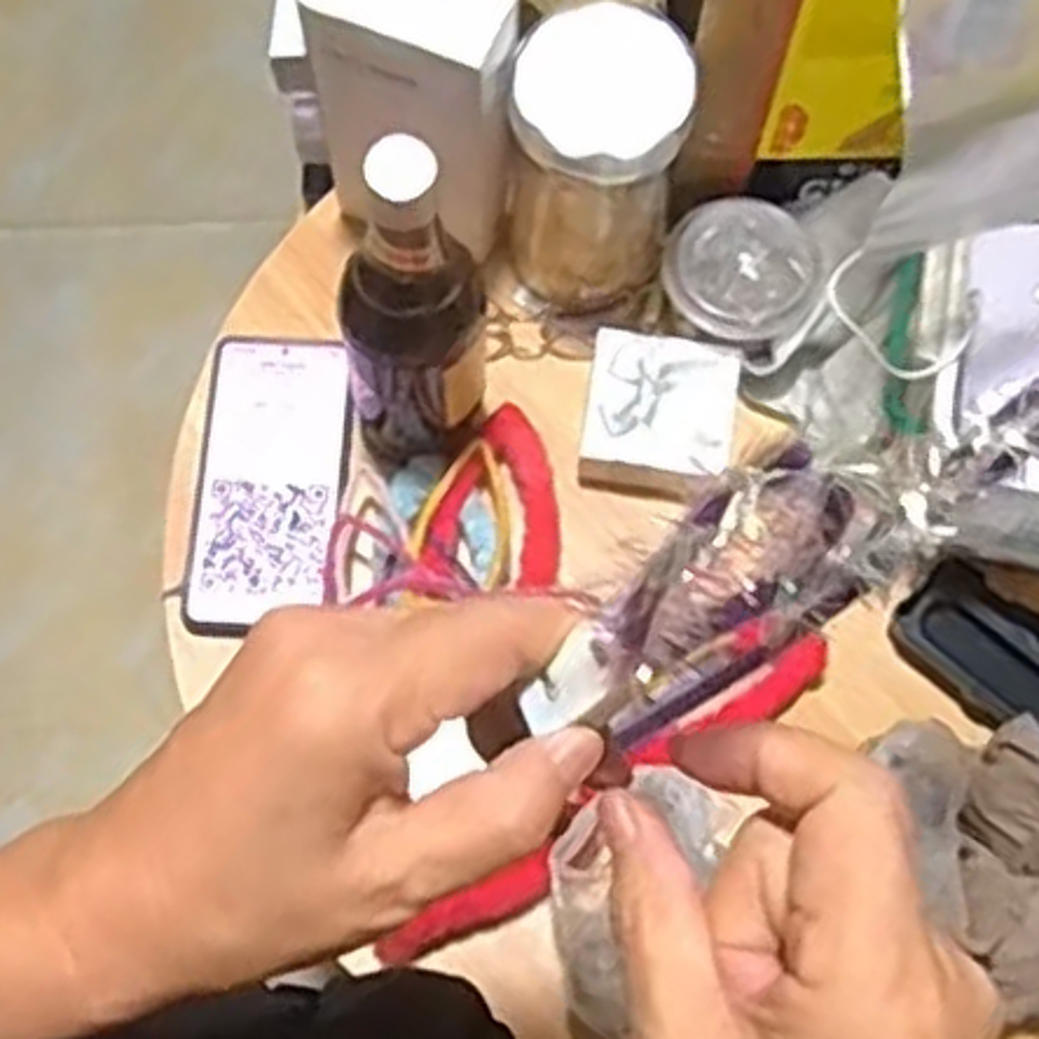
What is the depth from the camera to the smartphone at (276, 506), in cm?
71.6
